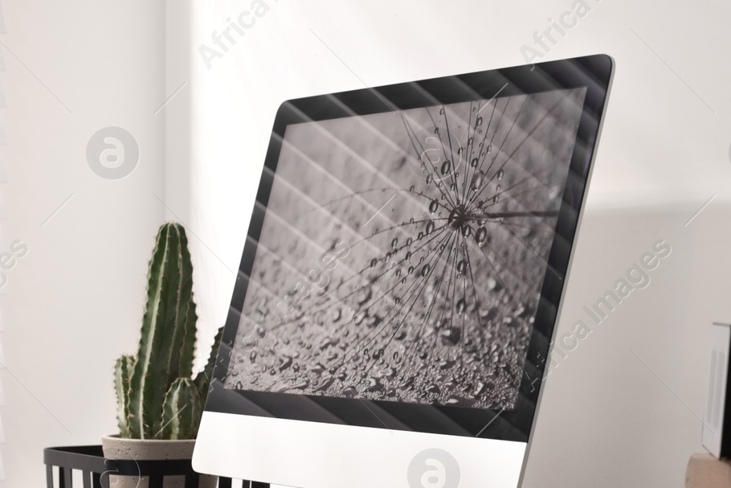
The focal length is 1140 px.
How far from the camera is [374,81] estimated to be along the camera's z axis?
151 cm

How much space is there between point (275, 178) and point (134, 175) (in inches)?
24.4

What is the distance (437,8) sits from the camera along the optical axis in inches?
55.6

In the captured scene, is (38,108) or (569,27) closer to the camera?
(569,27)

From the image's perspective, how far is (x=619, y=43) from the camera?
120cm

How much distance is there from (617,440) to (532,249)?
0.82 feet

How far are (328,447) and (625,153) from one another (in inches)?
16.7

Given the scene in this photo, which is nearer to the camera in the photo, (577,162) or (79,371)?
(577,162)

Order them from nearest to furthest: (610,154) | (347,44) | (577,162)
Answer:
(577,162) → (610,154) → (347,44)

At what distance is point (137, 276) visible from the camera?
1.86 m

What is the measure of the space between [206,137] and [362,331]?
0.74 metres

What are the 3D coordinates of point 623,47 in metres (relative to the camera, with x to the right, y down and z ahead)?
(0.26, -0.20, 1.20)

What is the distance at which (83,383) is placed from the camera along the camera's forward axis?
178 cm

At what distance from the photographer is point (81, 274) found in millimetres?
1793

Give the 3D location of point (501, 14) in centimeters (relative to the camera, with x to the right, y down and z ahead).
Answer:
(15, -26, 133)

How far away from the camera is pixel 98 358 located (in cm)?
180

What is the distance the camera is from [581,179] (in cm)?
101

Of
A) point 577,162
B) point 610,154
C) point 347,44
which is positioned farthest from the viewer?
point 347,44

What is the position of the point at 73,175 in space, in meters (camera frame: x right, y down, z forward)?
(-0.47, -0.11, 1.80)

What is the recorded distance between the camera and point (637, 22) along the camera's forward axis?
3.88 feet

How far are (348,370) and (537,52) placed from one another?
16.4 inches

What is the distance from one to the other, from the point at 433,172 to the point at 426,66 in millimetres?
309
